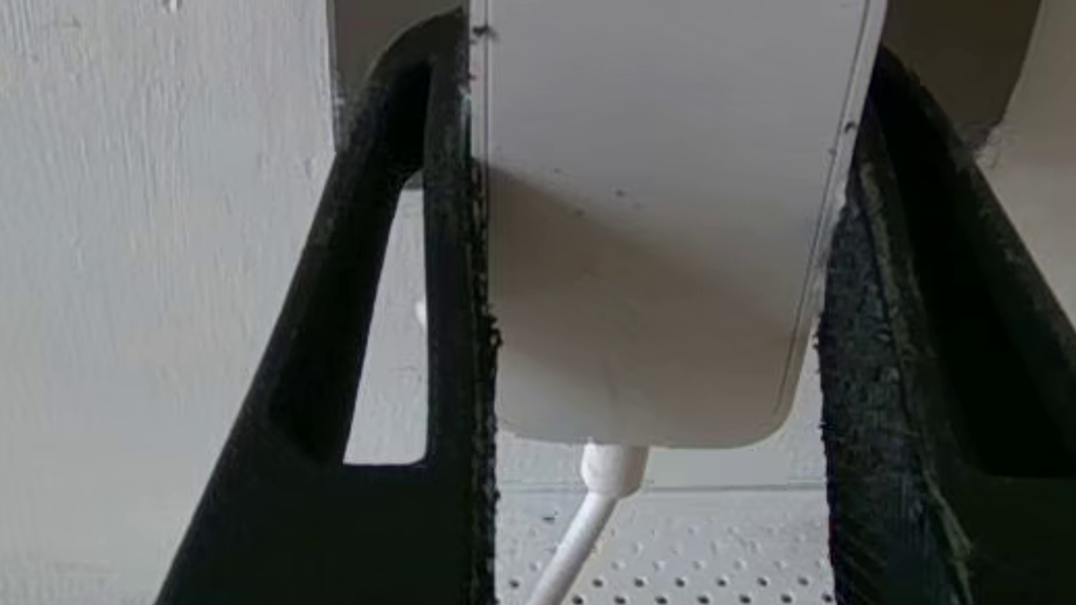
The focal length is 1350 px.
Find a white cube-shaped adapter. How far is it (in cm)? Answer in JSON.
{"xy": [674, 5], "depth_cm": 9.8}
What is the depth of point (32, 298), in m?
0.201
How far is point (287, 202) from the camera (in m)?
0.192
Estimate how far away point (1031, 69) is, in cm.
18.3
